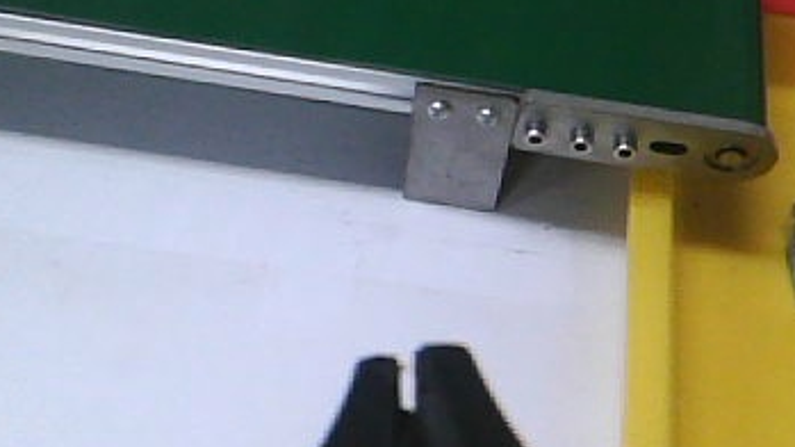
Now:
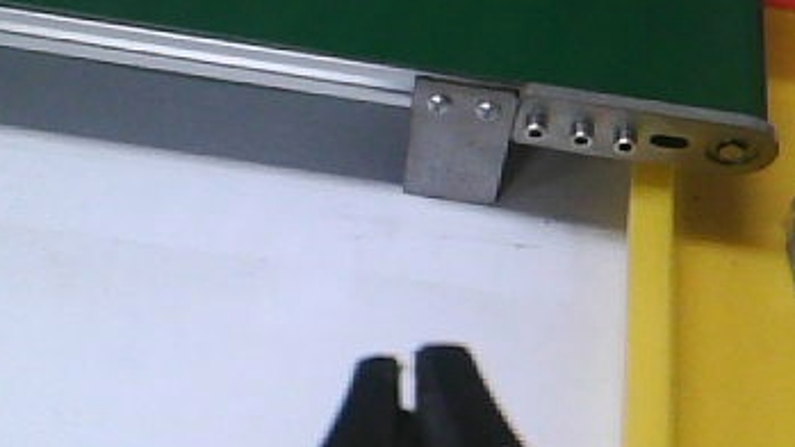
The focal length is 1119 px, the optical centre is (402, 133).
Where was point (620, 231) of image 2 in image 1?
[620, 237]
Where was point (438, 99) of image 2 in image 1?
[438, 105]
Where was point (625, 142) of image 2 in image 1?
[624, 148]
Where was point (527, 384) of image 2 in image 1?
[527, 389]
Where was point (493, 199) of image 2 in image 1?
[492, 205]
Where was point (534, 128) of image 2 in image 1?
[534, 135]
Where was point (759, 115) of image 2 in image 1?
[758, 121]
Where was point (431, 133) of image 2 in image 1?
[431, 139]
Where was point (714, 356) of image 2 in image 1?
[713, 362]
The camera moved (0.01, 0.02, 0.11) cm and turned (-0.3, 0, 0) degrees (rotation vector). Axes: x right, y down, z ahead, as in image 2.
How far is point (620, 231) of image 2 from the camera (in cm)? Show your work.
Match in image 1: (620, 237)
Lens distortion: small
Without the rotation = (620, 237) rotated by (0.3, 0, 0) degrees = (620, 231)
Shift in x = 620 - 620 = 0 px, too small to triangulate
Depth by eye: about 40.1 cm
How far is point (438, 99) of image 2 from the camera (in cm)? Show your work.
Match in image 1: (438, 105)
Lens distortion: small
Without the rotation = (438, 105) rotated by (0.3, 0, 0) degrees = (438, 99)
Shift in x = 438 - 438 = 0 px, too small to triangulate
Depth by eye: about 35.2 cm
